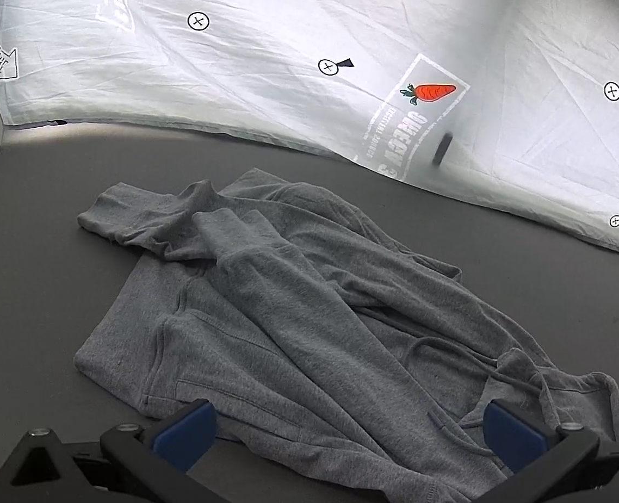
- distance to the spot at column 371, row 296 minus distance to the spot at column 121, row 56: -116 mm
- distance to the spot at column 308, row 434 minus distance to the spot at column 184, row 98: -285 mm
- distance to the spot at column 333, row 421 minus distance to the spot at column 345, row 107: -253 mm
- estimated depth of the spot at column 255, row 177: 560 mm
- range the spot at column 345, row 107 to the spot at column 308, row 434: 446 mm
